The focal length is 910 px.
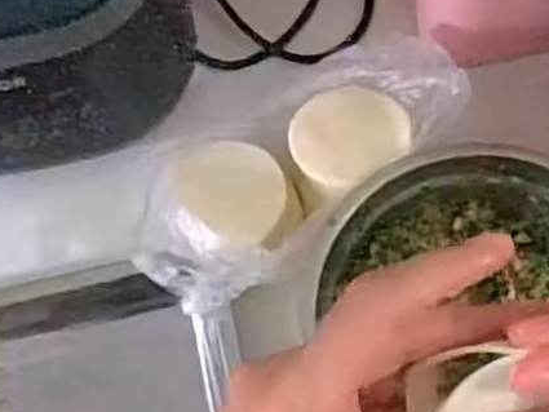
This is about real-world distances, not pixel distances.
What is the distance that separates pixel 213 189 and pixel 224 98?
9.8 cm

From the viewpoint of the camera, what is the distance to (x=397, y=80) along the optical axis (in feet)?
2.022

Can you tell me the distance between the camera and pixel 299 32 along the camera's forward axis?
708 mm

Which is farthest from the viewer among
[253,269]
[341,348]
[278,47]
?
[278,47]

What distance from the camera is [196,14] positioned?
69.2 cm

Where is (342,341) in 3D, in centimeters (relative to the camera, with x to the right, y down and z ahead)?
(1.9, 3.7, 25.0)

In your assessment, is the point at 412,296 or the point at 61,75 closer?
the point at 412,296

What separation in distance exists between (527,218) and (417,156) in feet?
0.286

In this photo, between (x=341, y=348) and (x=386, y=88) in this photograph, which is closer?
(x=341, y=348)

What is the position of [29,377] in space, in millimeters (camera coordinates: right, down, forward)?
(-163, 114, 618)

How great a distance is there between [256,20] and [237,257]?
0.697 ft

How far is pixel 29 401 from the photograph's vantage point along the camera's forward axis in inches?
24.33

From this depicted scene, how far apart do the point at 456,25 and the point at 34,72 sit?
0.289m

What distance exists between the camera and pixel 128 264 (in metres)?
0.598

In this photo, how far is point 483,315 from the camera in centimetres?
26.9

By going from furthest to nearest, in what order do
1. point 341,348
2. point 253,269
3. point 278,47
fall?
point 278,47 > point 253,269 > point 341,348

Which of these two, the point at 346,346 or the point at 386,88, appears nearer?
the point at 346,346

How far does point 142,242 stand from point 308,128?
0.133m

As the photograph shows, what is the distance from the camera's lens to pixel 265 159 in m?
0.618

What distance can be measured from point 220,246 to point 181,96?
5.34 inches

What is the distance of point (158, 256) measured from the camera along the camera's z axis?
0.599 metres

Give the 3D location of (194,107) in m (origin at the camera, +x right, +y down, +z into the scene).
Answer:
(-0.058, -0.071, 0.663)

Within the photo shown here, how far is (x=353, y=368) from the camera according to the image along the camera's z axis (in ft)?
0.822
